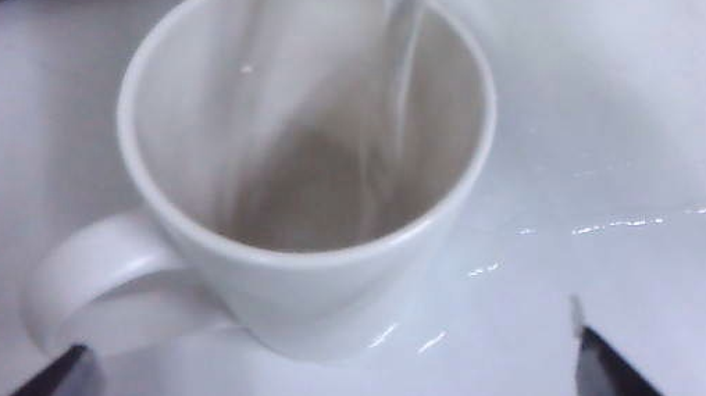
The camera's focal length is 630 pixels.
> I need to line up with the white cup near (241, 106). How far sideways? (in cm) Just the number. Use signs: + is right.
-3.8
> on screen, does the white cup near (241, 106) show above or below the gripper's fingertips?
above
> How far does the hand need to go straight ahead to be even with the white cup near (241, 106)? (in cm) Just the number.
10.2
